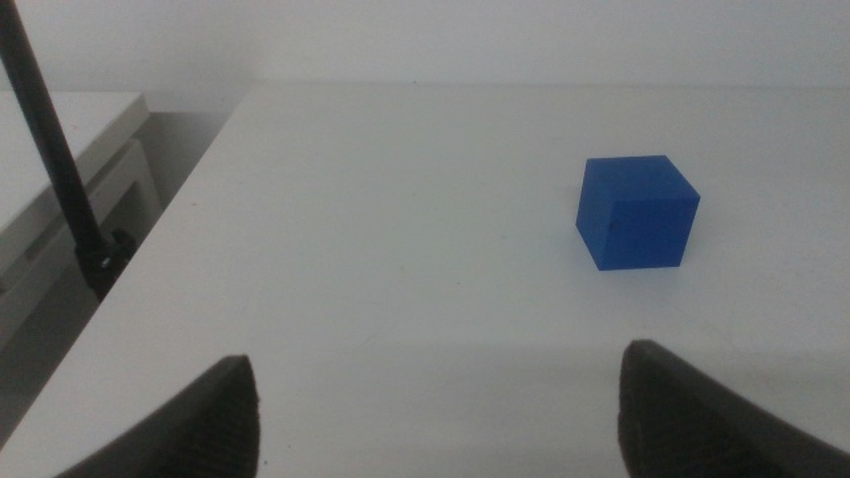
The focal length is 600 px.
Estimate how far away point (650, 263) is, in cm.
36.6
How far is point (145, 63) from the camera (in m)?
0.625
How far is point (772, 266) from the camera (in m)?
0.368
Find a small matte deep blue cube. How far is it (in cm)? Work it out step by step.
Position in the image: (636, 214)
Endpoints: (578, 213), (695, 213)
Apparent size = 695 - 578 = 117 px
Actual size ≈ 7.2 cm
Distance = focal length · actual size / apparent size = 600 · 7.2 / 117 = 36.9 cm
